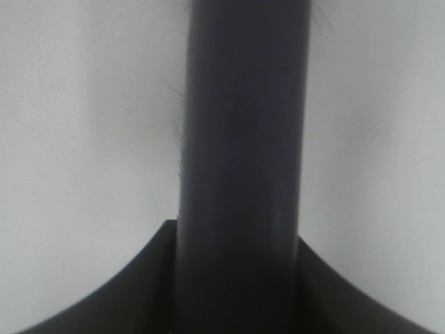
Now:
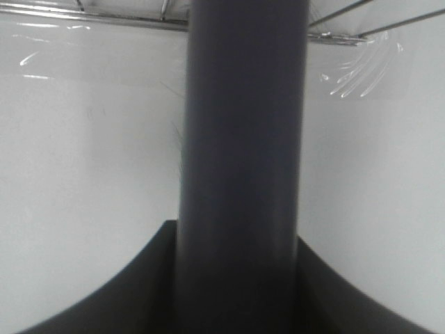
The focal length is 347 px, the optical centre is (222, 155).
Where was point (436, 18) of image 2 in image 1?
out of view
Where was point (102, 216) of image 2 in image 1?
[92, 98]
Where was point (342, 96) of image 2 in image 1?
out of view
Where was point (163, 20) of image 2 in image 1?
out of view
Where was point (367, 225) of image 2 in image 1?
[387, 126]
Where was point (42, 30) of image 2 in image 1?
out of view
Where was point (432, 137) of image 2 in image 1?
out of view
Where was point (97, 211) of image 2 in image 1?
[86, 92]
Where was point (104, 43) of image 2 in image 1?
out of view
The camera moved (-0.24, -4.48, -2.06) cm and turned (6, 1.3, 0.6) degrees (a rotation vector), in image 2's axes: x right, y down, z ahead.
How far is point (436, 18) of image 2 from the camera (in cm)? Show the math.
Same point in image 1: out of view, so can't triangulate
Estimated depth ~ 22.2 cm
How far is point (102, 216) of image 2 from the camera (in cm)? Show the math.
Same point in image 1: (92, 98)
Lens distortion: small
Corrected for the turn = (92, 98) rotated by (-6, -1.3, -0.6) degrees = (84, 136)
Parallax in y = 136 - 216 = -80 px
Pixels from centre = 136 - 155 = -19 px
Depth = (focal length * move down - pixels from centre * move ahead) / parallax = (347 * (-4.48) - (-19) * (-2.06)) / (-80) = (-1554.56 - 39.14) / (-80) = -1593.7 / (-80) = 19.9 cm
